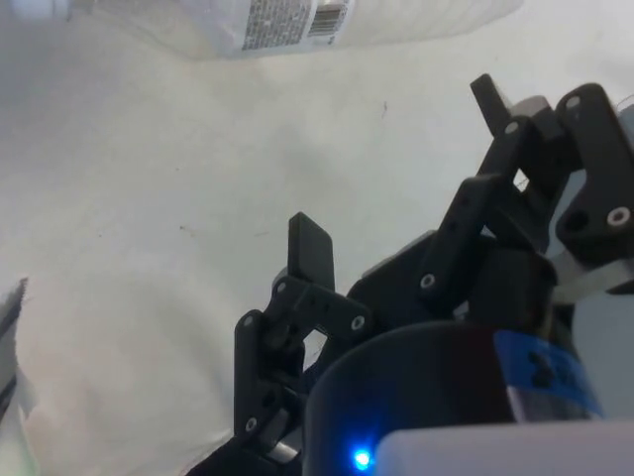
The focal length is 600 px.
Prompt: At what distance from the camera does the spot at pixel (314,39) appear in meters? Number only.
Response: 0.245

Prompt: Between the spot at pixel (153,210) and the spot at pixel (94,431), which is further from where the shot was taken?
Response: spot at pixel (94,431)

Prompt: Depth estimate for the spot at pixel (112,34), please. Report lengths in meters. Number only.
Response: 0.272

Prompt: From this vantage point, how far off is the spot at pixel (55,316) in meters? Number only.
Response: 0.421

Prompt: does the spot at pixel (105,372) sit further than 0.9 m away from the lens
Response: no

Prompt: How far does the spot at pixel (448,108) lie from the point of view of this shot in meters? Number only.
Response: 0.445

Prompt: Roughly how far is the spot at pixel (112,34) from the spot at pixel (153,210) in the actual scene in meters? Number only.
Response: 0.131

